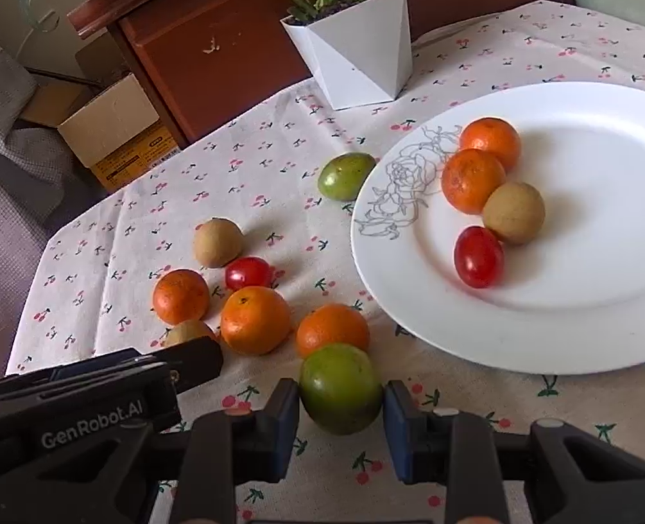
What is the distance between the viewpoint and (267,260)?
0.269 m

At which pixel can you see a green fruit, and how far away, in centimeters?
(340, 388), 13.3 centimeters

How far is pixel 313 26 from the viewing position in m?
0.311

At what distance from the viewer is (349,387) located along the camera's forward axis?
0.437 ft

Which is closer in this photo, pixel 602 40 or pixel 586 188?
pixel 586 188

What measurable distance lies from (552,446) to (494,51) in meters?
0.377

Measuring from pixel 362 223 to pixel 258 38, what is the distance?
253 mm

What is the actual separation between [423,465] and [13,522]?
0.256 feet

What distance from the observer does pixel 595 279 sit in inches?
6.71

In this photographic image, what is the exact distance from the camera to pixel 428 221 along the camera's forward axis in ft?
0.764

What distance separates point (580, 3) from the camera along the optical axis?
42.6cm

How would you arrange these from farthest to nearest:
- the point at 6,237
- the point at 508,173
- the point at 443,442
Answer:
1. the point at 6,237
2. the point at 508,173
3. the point at 443,442

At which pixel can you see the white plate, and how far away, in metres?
(634, 296), 0.155 metres

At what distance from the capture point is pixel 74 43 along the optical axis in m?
0.688

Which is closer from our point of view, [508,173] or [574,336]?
[574,336]

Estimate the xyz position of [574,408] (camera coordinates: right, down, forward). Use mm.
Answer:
(87, 50, 143)

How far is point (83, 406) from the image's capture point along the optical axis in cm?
10.7

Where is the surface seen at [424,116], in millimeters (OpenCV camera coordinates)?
(71, -103, 321)

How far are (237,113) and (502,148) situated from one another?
0.933 feet
